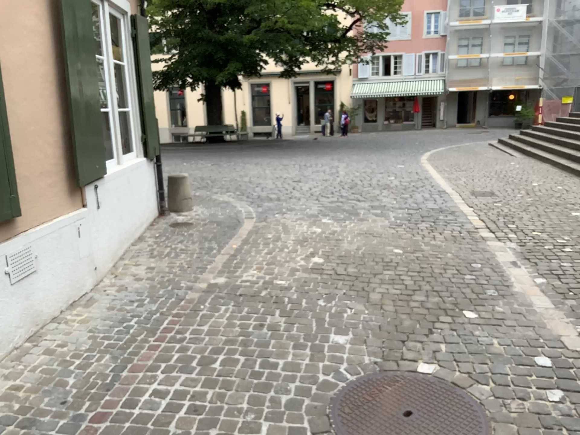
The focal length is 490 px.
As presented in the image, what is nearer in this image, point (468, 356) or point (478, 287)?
point (468, 356)

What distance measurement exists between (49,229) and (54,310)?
56 cm

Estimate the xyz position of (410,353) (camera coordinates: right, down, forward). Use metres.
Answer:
(0.72, 0.78, 2.81)

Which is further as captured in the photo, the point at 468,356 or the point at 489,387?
the point at 468,356

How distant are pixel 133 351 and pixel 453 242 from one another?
10.6ft

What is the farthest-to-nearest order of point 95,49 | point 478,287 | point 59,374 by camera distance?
point 95,49 → point 478,287 → point 59,374

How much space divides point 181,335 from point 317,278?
1323mm

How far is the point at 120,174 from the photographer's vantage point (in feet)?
15.6

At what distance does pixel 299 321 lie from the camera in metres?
3.23

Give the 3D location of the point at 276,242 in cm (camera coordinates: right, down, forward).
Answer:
(-9, 25, 493)

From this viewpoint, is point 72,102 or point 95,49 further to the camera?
point 95,49

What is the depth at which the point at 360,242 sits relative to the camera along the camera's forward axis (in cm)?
489

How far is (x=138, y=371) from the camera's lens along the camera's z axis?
268 cm

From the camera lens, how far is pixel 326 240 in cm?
497

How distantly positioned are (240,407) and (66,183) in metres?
2.12

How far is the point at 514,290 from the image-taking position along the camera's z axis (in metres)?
3.69

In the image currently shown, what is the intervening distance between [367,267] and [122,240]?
2315 mm

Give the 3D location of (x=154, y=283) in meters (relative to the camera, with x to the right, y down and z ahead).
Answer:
(-1.05, 0.52, 3.89)

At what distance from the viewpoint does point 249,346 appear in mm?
2922

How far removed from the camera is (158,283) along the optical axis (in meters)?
3.89

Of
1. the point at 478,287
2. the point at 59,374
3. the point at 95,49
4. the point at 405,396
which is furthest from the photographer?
the point at 95,49

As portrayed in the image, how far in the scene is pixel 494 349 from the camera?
2824 mm

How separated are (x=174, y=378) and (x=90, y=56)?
3141 millimetres
